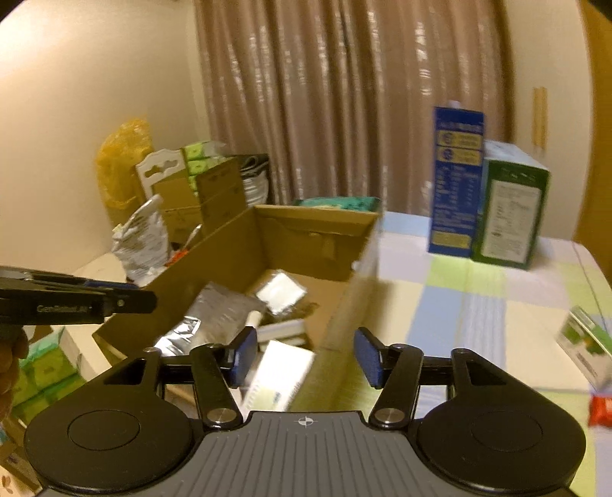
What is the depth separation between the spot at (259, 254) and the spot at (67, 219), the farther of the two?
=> around 60.5 cm
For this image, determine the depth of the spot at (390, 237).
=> around 60.3 cm
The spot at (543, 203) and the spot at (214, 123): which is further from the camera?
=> the spot at (214, 123)
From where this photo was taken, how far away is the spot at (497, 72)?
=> around 87.5 cm
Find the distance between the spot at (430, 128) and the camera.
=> around 122.0 cm
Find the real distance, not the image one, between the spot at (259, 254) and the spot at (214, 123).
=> around 163.0 cm
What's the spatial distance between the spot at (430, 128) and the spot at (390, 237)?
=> around 98.1 cm
